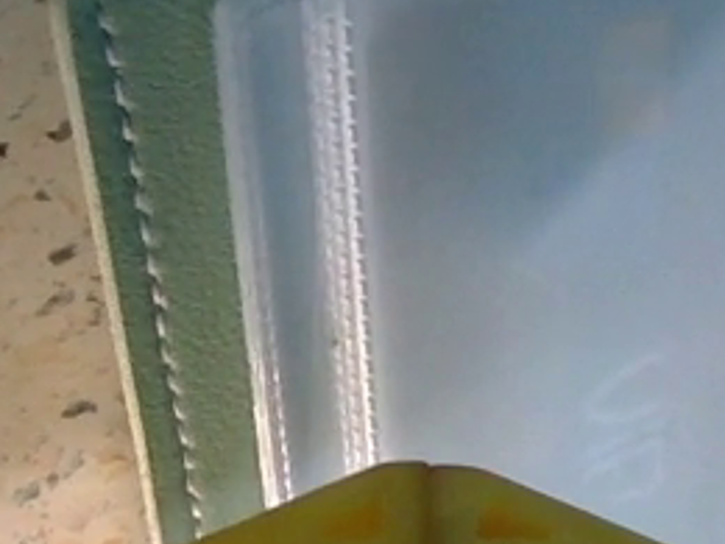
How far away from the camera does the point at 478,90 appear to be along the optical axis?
0.325 feet

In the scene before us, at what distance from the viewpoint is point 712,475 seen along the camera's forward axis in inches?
5.48

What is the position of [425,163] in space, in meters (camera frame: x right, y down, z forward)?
(0.006, -0.010, 0.100)

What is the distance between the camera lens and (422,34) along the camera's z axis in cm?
9.4

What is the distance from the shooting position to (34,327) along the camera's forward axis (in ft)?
0.316

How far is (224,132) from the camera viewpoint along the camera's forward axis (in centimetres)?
9.2

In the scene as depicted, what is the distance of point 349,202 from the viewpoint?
3.91 inches

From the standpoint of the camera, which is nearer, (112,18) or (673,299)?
(112,18)

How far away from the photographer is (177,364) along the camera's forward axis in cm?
10.1

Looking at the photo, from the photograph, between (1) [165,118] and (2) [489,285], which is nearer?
(1) [165,118]

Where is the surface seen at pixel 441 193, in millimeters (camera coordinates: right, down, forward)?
(8, -8, 103)

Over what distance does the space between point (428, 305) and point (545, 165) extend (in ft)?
0.059

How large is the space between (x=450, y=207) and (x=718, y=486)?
6.2 cm

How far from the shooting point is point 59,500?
106mm

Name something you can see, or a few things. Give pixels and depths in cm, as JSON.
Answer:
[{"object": "open card holder", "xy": [637, 216], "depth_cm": 11.4}]

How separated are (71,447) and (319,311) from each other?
0.085ft

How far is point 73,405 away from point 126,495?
12 millimetres
